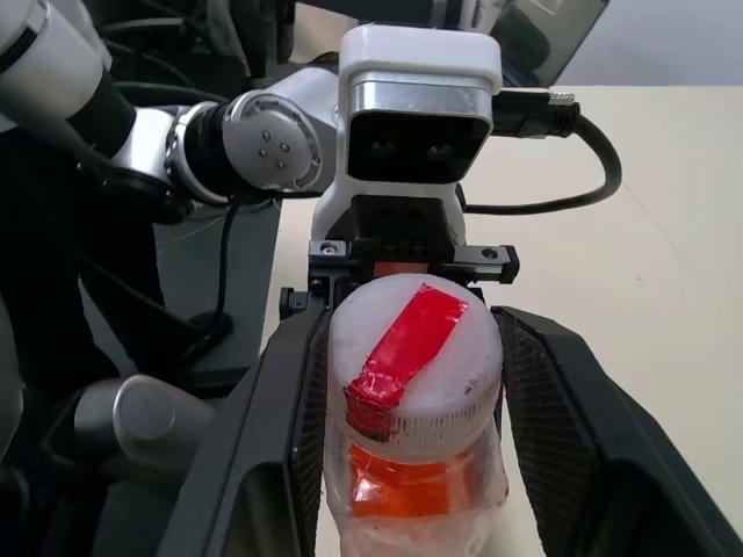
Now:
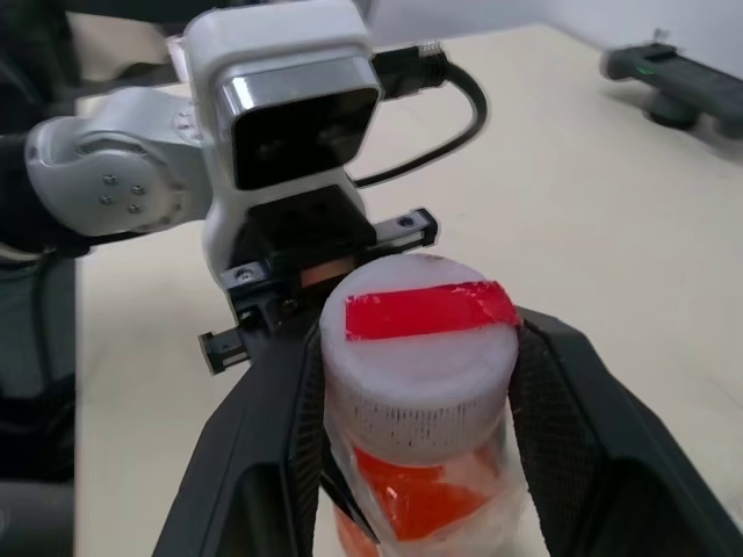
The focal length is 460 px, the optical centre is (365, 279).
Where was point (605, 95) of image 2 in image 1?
out of view
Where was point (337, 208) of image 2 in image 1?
moved
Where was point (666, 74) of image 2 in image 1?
out of view
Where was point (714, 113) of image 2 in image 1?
out of view
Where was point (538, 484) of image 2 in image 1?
on the gripper
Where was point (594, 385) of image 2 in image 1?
on the gripper
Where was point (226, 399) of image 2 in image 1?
on the gripper
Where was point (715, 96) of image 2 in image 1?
out of view
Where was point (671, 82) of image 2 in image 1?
out of view
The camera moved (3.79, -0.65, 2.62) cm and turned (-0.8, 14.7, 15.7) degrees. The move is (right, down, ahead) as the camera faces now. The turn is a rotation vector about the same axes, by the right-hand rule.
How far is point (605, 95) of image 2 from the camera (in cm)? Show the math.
Match in image 1: out of view, so can't triangulate
Depth by eye ≈ 60.4 cm
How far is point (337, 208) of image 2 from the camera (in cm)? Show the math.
Match in image 1: it moved, so can't triangulate
Depth by eye ≈ 15.8 cm
